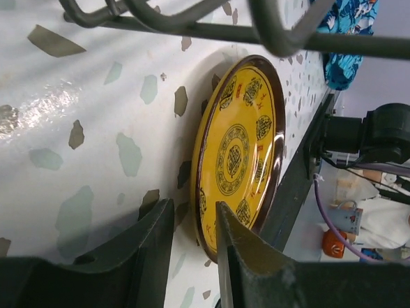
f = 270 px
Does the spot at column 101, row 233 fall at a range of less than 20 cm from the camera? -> Yep
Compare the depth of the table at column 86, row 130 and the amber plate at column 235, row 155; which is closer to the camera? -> The table
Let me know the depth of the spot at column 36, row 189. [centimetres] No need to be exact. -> Roughly 9 cm
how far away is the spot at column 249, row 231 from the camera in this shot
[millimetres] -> Roughly 99 mm
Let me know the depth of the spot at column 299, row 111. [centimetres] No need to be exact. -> Roughly 37 cm
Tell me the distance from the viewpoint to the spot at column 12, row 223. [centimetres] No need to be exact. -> Roughly 9 cm
